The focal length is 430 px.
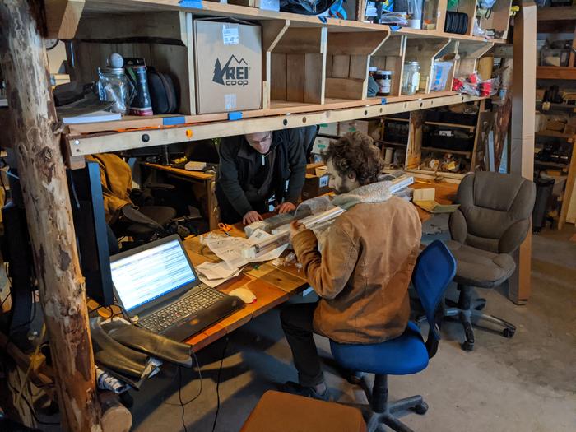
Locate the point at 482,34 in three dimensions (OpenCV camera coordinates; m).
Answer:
(1.39, -1.30, 3.10)

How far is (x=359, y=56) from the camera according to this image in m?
2.21

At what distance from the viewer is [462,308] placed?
298cm

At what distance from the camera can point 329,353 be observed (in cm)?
270

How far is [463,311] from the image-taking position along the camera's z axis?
2.96 metres

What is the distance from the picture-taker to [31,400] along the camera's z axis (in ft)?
6.90

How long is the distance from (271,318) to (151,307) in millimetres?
1429

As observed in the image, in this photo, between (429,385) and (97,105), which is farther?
(429,385)

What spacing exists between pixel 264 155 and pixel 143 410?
1594 millimetres

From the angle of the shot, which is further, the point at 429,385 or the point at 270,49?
the point at 429,385

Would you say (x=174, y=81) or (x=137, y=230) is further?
(x=137, y=230)

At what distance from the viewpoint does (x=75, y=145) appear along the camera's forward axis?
1.15 meters

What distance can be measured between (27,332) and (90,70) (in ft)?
3.38

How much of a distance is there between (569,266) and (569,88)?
216 centimetres

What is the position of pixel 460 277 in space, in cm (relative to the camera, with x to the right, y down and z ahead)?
(109, 39, 274)

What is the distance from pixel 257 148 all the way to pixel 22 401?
174 cm

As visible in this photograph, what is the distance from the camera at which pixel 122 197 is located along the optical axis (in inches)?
134

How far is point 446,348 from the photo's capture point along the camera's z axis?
9.10ft

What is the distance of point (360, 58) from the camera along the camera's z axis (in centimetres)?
221

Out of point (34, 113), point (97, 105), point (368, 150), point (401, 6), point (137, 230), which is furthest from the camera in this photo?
point (137, 230)

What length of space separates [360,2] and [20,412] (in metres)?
2.25

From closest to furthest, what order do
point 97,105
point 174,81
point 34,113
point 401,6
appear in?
1. point 34,113
2. point 97,105
3. point 174,81
4. point 401,6

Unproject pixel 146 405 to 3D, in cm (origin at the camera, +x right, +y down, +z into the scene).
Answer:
(-74, 99, 227)
